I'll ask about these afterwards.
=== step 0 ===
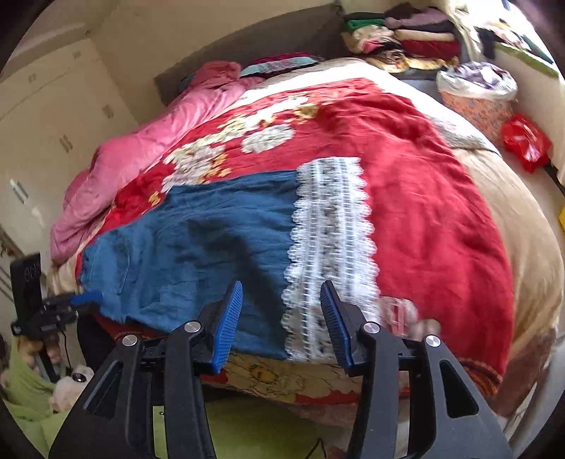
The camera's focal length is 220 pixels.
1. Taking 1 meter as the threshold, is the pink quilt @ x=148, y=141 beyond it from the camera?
No
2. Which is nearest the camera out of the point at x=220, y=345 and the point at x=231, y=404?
The point at x=220, y=345
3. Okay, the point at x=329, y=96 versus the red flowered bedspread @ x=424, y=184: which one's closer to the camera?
The red flowered bedspread @ x=424, y=184
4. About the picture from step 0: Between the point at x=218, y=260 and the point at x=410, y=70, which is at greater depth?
The point at x=410, y=70
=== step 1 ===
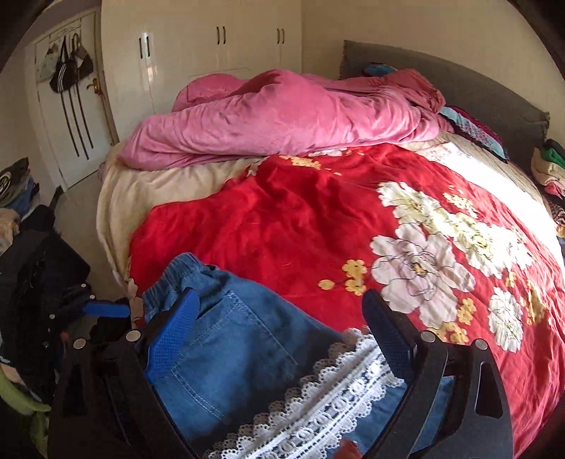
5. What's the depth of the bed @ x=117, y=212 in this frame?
0.383 meters
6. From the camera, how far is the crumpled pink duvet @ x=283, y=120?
0.428 meters
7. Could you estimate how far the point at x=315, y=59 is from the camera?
2.058 meters
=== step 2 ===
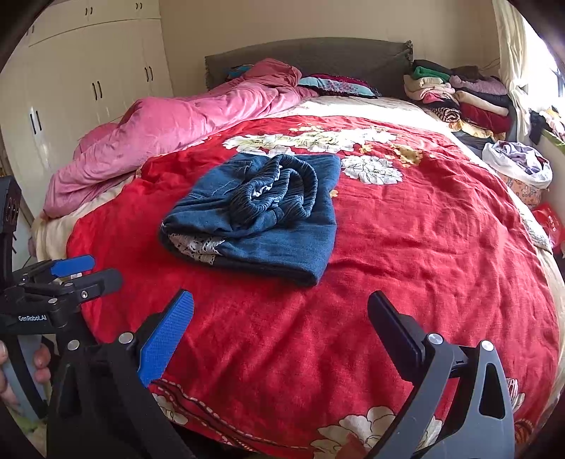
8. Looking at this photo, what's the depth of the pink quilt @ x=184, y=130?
0.572 meters
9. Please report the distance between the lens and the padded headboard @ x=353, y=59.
1.433 meters
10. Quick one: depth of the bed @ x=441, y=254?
0.189 meters
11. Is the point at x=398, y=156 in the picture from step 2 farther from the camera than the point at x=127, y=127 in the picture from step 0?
No
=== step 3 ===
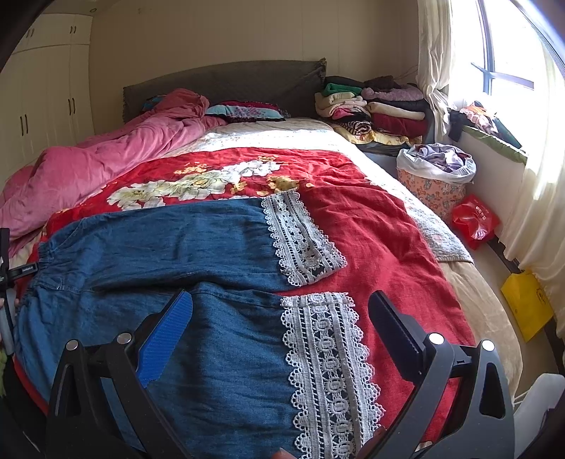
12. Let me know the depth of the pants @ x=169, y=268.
0.234 meters
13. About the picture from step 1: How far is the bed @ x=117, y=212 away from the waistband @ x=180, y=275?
0.339 meters
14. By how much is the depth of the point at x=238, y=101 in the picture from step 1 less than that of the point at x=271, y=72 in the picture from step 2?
0.922 meters
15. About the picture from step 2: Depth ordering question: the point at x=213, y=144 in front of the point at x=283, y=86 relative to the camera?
Yes
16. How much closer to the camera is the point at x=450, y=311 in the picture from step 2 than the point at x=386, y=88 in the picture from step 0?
0.282 meters
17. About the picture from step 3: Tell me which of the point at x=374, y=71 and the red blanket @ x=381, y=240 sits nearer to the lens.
The red blanket @ x=381, y=240
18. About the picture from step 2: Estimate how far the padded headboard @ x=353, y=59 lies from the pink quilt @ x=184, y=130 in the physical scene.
1.808 meters
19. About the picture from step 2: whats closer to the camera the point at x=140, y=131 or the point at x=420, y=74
The point at x=140, y=131
